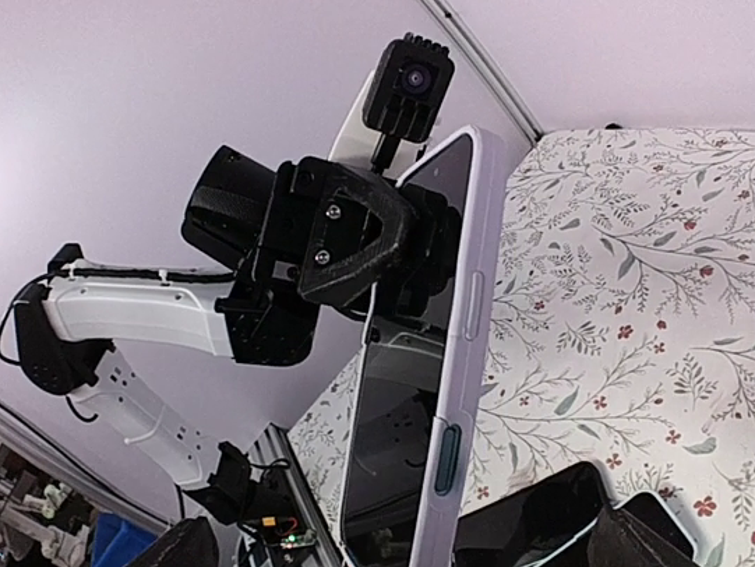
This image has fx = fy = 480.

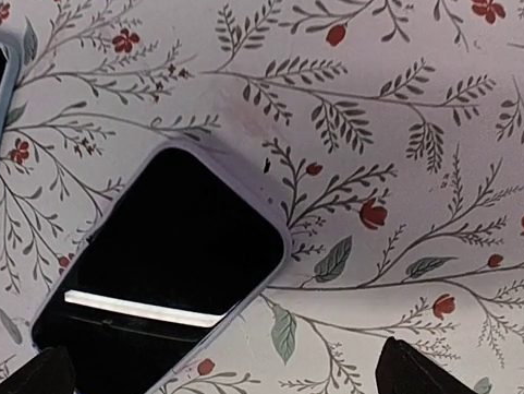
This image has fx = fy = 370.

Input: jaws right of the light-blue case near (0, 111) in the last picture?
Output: Yes.
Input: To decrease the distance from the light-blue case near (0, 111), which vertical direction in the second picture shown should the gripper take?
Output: Up.
